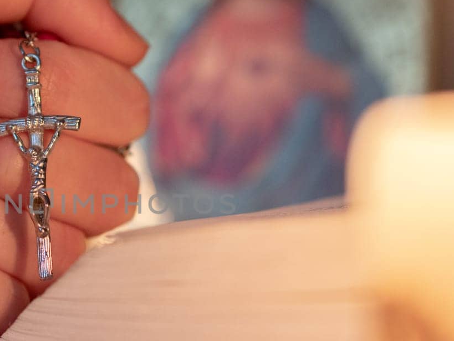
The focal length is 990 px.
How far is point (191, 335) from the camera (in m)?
0.164
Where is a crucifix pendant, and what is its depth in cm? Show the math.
Location: (37, 149)
Endpoints: (30, 34), (46, 279)
Size in the image = sqrt((46 - 30)**2 + (279 - 34)**2) = 246 px
True size ~ 5.5 cm
Depth = focal length * true size / size in the image = 990 * 5.5 / 246 = 22.1 cm
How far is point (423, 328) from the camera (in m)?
0.129
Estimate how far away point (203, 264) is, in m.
0.170
